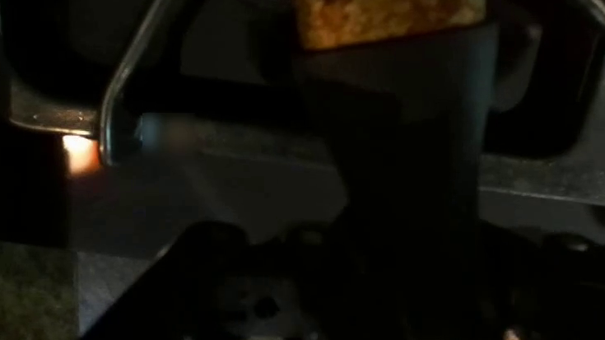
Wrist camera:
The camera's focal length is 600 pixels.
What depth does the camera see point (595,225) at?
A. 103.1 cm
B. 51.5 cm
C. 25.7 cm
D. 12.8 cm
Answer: C
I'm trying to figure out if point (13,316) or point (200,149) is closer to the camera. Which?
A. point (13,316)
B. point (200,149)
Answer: B
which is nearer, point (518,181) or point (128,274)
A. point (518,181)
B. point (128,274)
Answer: B
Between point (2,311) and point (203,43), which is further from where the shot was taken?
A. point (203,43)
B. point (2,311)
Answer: B
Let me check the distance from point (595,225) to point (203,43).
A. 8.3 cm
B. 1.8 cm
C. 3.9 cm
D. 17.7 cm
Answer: D
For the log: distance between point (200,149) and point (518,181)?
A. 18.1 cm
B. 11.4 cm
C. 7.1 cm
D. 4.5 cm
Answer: B
